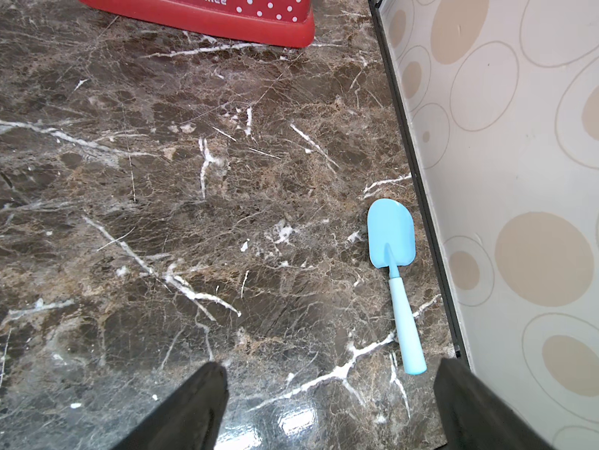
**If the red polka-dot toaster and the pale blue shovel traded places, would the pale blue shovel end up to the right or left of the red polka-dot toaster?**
left

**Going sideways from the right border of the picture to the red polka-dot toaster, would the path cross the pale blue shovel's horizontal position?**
yes

